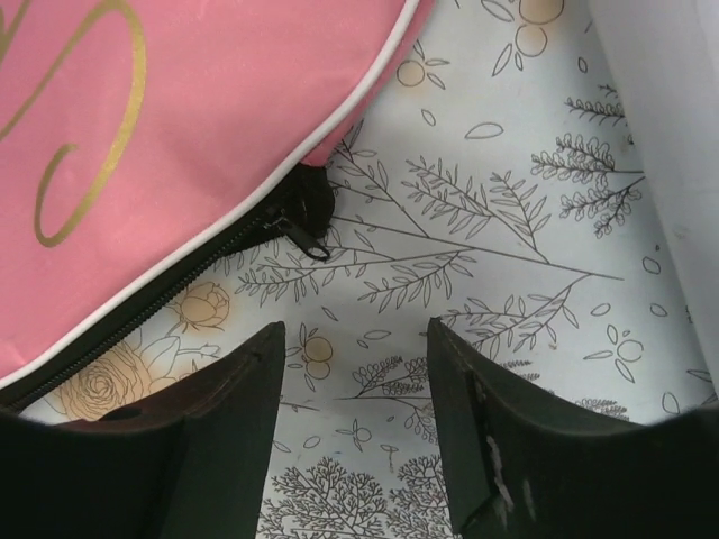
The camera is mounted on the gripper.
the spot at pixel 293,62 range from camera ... 111 mm
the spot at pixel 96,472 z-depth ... 47 mm
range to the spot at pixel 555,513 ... 56 mm
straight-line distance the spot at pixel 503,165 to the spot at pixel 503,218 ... 17 mm
